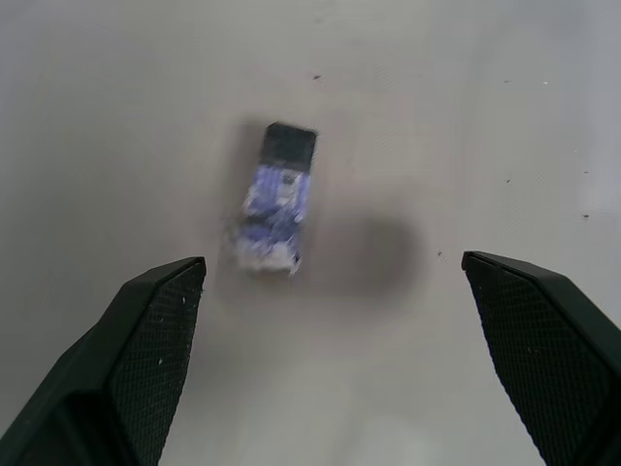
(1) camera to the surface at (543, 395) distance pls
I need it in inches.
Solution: 2.7 in.
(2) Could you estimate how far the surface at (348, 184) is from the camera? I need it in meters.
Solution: 0.120 m.
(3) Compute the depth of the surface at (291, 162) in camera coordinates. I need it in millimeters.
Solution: 107 mm.
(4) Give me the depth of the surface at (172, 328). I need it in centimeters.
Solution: 7.8 cm.
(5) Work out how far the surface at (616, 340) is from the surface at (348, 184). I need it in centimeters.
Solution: 7.7 cm.
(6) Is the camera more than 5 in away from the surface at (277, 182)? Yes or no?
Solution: No.
